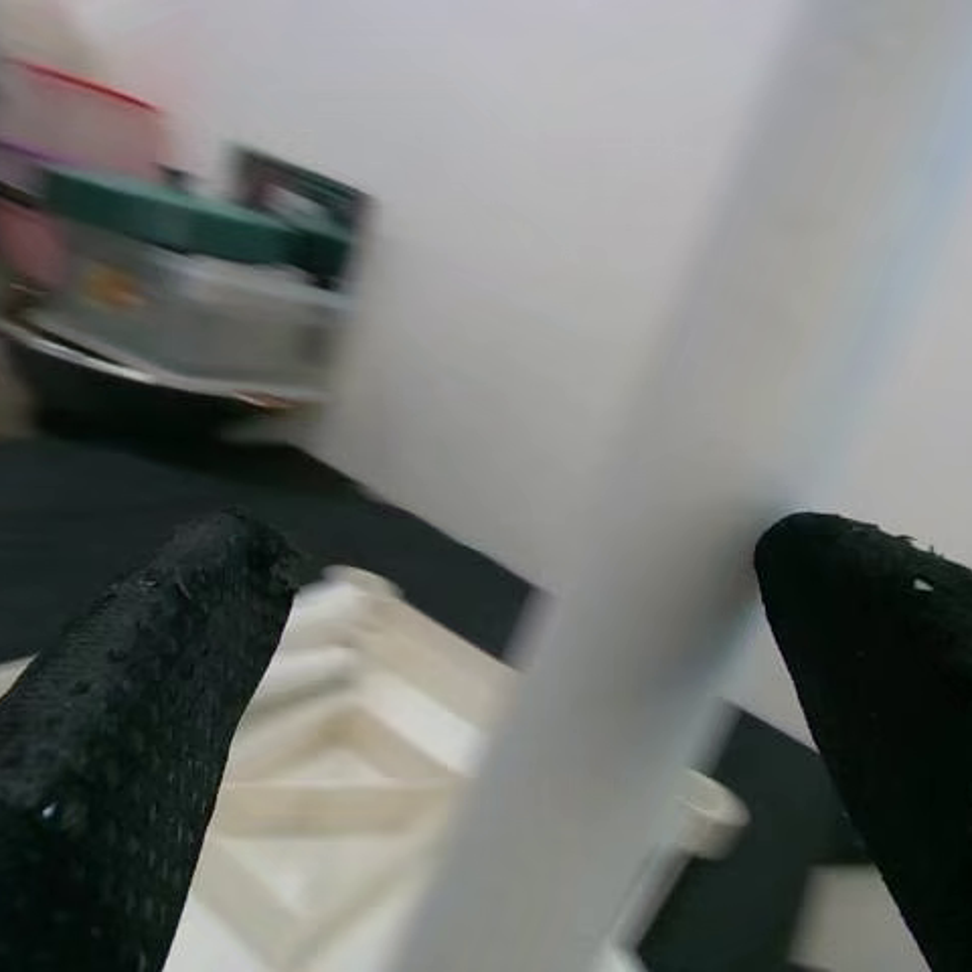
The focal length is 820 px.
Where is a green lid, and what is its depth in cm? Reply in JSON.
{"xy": [144, 211], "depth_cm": 81.1}
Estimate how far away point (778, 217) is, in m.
0.091
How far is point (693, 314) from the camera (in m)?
0.094
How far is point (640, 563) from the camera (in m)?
0.102
